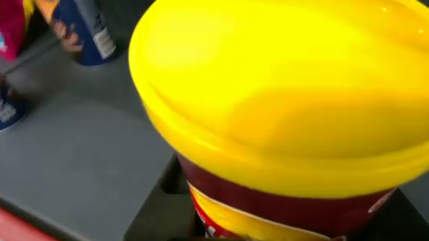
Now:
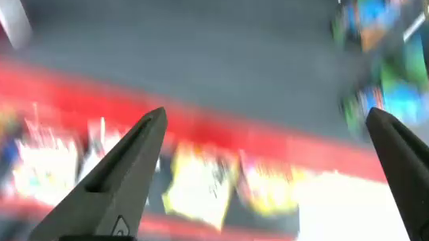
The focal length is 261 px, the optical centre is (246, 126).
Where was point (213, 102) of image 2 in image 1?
out of view
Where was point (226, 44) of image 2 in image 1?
out of view
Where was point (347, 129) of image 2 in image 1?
out of view
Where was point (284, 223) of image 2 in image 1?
out of view
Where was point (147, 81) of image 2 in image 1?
out of view
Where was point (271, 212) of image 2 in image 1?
out of view
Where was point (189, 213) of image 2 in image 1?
out of view
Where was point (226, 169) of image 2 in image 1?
out of view
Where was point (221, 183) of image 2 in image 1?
out of view
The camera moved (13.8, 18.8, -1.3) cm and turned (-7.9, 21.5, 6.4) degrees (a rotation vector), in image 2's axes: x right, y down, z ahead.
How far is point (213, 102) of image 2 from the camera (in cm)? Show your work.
Same point in image 1: out of view, so can't triangulate
Estimated depth ≈ 24.1 cm
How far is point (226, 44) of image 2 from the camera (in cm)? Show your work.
Same point in image 1: out of view, so can't triangulate
Estimated depth ≈ 29.6 cm
